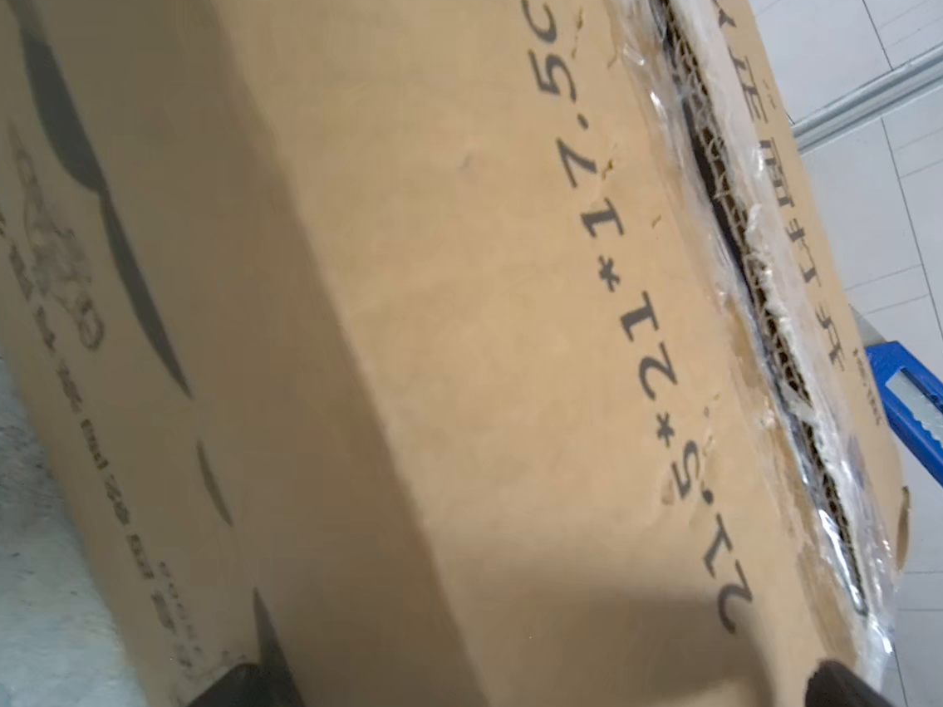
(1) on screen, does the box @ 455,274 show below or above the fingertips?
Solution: above
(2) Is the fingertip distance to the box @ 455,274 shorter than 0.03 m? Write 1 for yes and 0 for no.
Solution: 0
